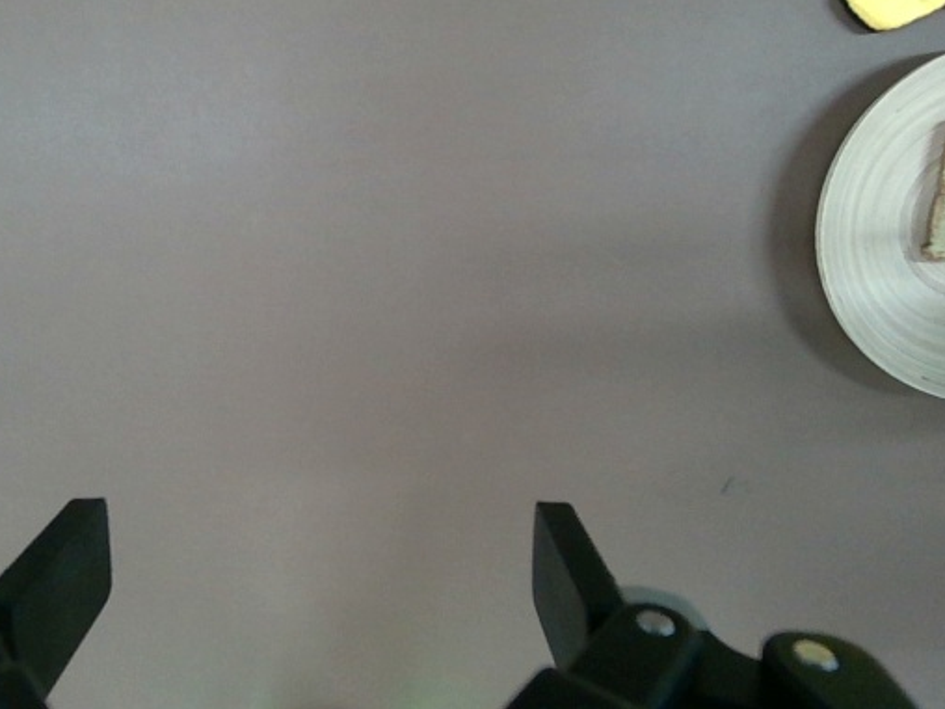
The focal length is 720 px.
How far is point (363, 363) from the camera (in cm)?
65.8
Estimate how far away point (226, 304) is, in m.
0.654
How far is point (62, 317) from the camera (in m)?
0.660
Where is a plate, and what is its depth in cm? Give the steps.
Pixel: (891, 300)
Edges: (886, 93), (886, 371)
Size in the image = 371 - 93 = 278 px
True size: about 22.9 cm
Distance from the camera = focal length * true size / size in the image = 720 * 22.9 / 278 = 59.3 cm
